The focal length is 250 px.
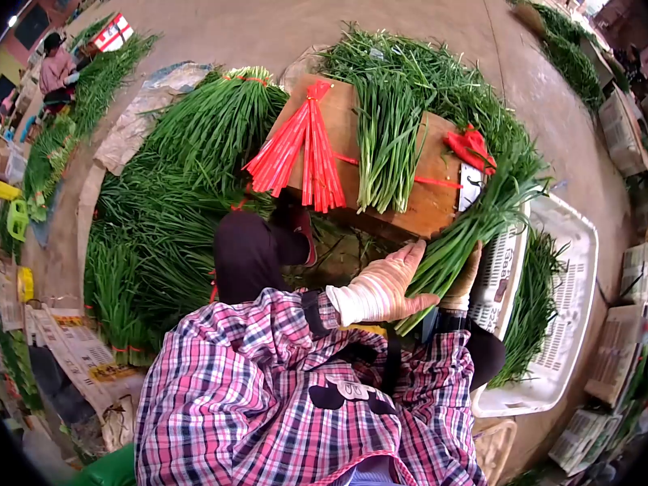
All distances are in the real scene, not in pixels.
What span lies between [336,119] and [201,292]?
644 mm

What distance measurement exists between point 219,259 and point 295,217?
399 millimetres

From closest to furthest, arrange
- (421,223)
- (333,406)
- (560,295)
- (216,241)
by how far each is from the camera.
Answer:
(333,406) < (216,241) < (421,223) < (560,295)

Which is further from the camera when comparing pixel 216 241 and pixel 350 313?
pixel 216 241

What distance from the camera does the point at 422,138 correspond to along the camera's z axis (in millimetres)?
569

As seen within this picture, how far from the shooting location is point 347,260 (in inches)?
33.40

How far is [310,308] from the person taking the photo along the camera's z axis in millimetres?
302

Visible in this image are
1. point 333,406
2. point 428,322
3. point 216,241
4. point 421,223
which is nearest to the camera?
point 333,406

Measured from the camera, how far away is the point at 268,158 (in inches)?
22.59

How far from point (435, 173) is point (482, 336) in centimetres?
41.5

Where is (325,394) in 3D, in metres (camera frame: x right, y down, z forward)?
(0.001, 0.196, 0.277)

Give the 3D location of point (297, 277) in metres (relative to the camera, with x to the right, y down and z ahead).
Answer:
(-0.092, 0.119, 0.845)

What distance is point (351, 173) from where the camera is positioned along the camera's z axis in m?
0.575

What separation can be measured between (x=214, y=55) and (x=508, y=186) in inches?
60.06

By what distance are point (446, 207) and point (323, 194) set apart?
1.014 ft

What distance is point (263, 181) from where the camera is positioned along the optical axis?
56.7 centimetres

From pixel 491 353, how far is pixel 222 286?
1.779 ft

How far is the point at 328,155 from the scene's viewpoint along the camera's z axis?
0.584m

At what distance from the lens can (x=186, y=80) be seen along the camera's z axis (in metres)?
0.789

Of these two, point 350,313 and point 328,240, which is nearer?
point 350,313

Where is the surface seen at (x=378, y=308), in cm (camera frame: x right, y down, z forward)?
(6.9, 8.5, 30.7)

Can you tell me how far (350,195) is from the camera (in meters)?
0.569

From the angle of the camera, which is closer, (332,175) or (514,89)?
(332,175)
